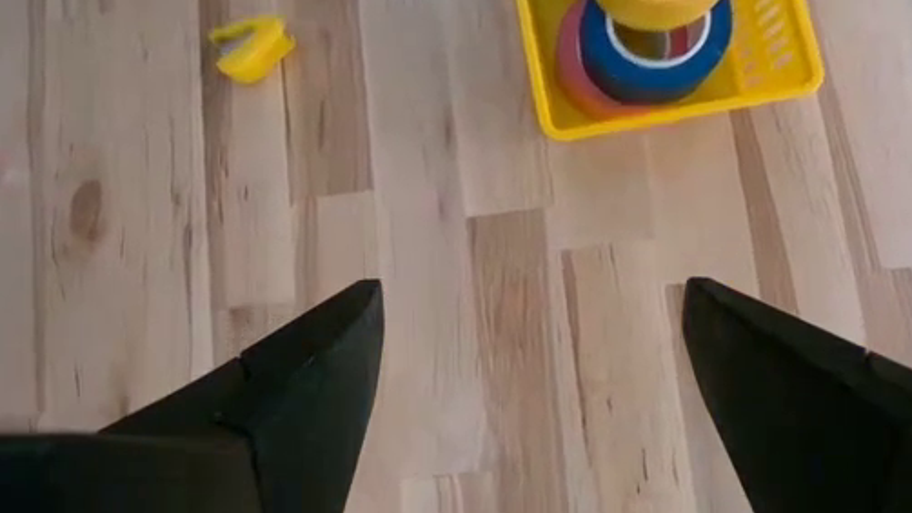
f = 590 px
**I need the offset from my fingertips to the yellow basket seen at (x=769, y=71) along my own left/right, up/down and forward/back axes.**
Move the gripper 0.112 m to the right, 0.019 m up and 0.161 m forward.

